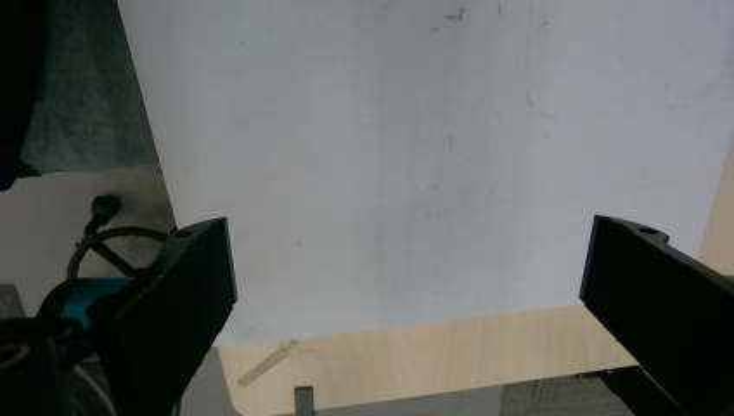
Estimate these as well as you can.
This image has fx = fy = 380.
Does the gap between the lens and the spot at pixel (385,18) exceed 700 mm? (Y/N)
N
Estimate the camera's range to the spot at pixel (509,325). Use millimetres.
413 mm
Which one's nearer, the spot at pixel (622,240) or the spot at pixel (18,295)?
the spot at pixel (622,240)
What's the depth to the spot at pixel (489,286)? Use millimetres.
370 mm
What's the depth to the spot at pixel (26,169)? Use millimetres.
386 mm
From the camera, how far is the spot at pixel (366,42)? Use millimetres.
285 mm
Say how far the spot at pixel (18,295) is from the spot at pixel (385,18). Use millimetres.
1247 mm
